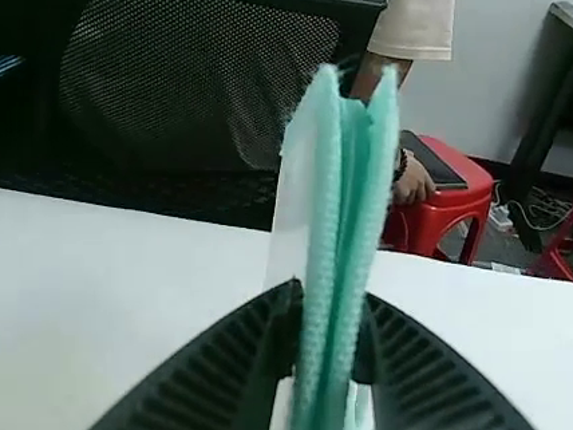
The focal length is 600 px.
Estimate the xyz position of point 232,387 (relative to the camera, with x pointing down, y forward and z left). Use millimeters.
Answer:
(28, 102, 9)

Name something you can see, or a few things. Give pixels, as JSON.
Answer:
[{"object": "pouch", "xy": [339, 177]}]

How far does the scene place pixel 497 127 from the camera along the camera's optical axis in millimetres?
2395

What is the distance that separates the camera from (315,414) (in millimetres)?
125

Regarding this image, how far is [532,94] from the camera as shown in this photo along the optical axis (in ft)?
7.591

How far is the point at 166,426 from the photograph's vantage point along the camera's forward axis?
93 millimetres

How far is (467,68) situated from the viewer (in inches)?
89.34

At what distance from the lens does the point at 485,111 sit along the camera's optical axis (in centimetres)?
236.3

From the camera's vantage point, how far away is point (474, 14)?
2160mm

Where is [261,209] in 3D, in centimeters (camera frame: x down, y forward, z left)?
(-0.7, 82.3, 3.3)

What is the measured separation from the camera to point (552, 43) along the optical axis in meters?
2.207
